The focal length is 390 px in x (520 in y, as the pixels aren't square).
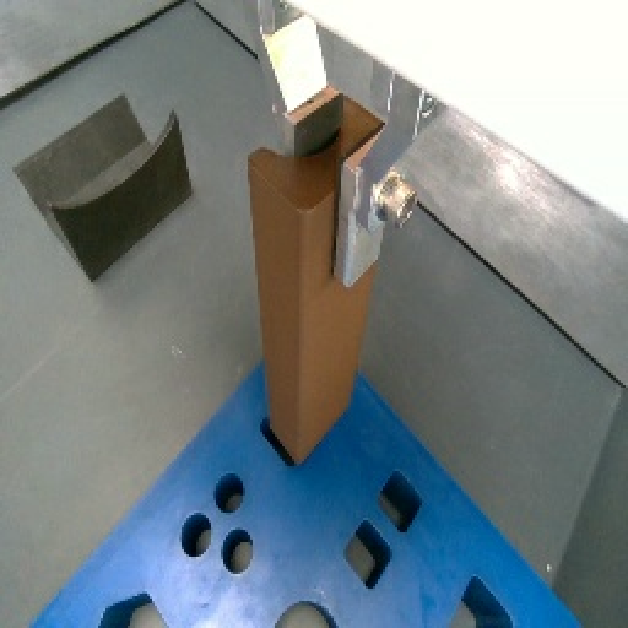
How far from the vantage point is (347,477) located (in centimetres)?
25.1

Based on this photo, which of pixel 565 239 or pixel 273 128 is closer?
pixel 565 239

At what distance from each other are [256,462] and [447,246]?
26.2 cm

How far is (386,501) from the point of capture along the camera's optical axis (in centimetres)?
29.1

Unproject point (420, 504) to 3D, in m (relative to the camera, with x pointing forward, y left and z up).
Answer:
(0.248, -0.074, -0.091)

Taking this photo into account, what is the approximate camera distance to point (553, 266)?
35.9cm

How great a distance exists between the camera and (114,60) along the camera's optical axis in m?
0.48

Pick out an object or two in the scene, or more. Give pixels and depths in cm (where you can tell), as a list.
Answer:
- bright-blue board (172, 553): 22.7 cm
- dark fixture (109, 187)

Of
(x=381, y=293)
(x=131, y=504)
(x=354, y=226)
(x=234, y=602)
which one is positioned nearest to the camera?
(x=354, y=226)

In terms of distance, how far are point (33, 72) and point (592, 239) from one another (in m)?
0.60

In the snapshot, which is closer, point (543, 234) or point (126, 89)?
point (543, 234)

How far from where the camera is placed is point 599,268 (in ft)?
1.13

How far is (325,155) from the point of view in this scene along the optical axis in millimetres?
138

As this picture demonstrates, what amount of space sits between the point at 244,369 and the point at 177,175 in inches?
6.34

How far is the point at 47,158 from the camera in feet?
1.21

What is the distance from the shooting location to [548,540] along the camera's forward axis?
0.952ft

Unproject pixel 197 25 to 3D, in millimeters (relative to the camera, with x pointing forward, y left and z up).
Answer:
(519, 149, 298)

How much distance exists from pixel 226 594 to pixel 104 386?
0.567 feet
